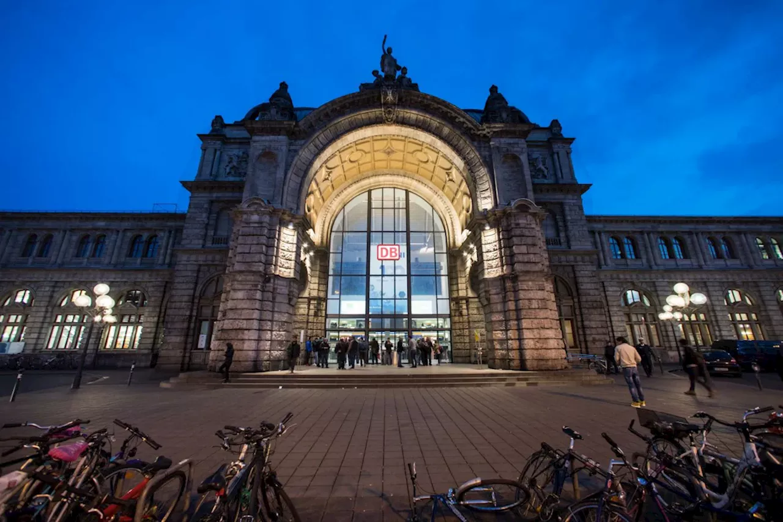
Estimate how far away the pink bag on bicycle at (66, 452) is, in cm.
284.4
